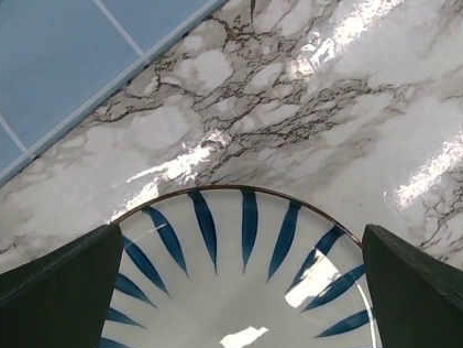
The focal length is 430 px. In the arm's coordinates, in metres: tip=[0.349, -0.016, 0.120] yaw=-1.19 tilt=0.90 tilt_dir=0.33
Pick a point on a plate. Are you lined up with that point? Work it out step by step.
Plate: at (240, 335)
Spot straight below the gripper: (237, 218)
Offset right in the image ≈ 0.001 m
Offset up in the image ≈ -0.067 m
Image right, in the arm's axes = (cos(yaw), sin(yaw)) = (cos(-1.19), sin(-1.19)) = (0.372, -0.928)
Image up, in the arm's axes = (-sin(yaw), cos(yaw)) = (0.928, 0.372)
Move = offset right * image right + offset up * image up = 0.001 * (0.372, -0.928) + (-0.067) * (0.928, 0.372) = (-0.062, -0.026) m
New position = tip + move = (0.349, -0.016) + (-0.062, -0.026) = (0.287, -0.042) m
Distance to move = sqrt((-0.062)^2 + (-0.026)^2) = 0.067 m
Lined up (within 0.02 m)? 0.067 >= 0.02, so no
